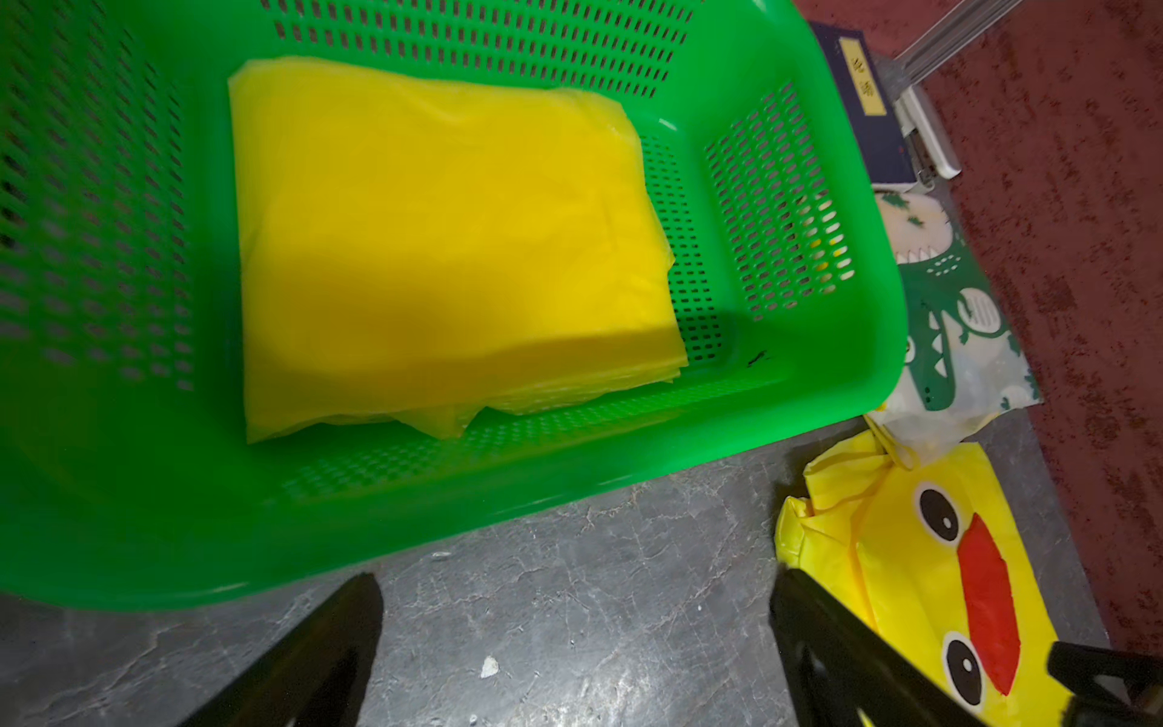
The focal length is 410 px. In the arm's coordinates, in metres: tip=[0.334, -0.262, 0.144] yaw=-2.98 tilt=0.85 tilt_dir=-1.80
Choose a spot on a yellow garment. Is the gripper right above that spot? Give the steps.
Yellow garment: at (458, 258)
Spot straight below the gripper: (478, 539)
Error right in the picture ≈ -0.025 m
Error up in the picture ≈ 0.128 m
Picture right, in the arm's axes = (cos(yaw), sin(yaw)) = (cos(-2.98), sin(-2.98)) = (-0.987, -0.161)
Picture up, in the arm's axes = (-sin(yaw), cos(yaw)) = (0.161, -0.987)
Move = error right * picture right + error up * picture up = -0.025 * (-0.987, -0.161) + 0.128 * (0.161, -0.987) = (0.045, -0.122) m
Goal = tip + move = (0.334, -0.262) + (0.045, -0.122) = (0.379, -0.384) m
Distance to move = sqrt(0.045^2 + (-0.122)^2) = 0.130 m
Lined up (within 0.02 m)? 0.130 >= 0.02, so no
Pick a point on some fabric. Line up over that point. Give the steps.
Fabric: at (967, 377)
Spot straight below the gripper: (478, 539)
Error right in the picture ≈ 0.397 m
Error up in the picture ≈ 0.107 m
Picture right, in the arm's axes = (cos(yaw), sin(yaw)) = (cos(-2.98), sin(-2.98)) = (-0.987, -0.161)
Picture up, in the arm's axes = (-sin(yaw), cos(yaw)) = (0.161, -0.987)
Move = error right * picture right + error up * picture up = 0.397 * (-0.987, -0.161) + 0.107 * (0.161, -0.987) = (-0.375, -0.170) m
Goal = tip + move = (0.334, -0.262) + (-0.375, -0.170) = (-0.041, -0.432) m
Distance to move = sqrt((-0.375)^2 + (-0.170)^2) = 0.412 m
Lined up before moving (within 0.02 m)? 0.412 >= 0.02, so no
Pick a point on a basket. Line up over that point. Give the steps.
Basket: at (151, 513)
Spot straight below the gripper: (478, 539)
Error right in the picture ≈ -0.098 m
Error up in the picture ≈ 0.016 m
Picture right, in the arm's axes = (cos(yaw), sin(yaw)) = (cos(-2.98), sin(-2.98)) = (-0.987, -0.161)
Picture up, in the arm's axes = (-sin(yaw), cos(yaw)) = (0.161, -0.987)
Move = error right * picture right + error up * picture up = -0.098 * (-0.987, -0.161) + 0.016 * (0.161, -0.987) = (0.099, 0.000) m
Goal = tip + move = (0.334, -0.262) + (0.099, 0.000) = (0.433, -0.262) m
Distance to move = sqrt(0.099^2 + 0.000^2) = 0.099 m
Lined up before moving (within 0.02 m)? 0.099 >= 0.02, so no
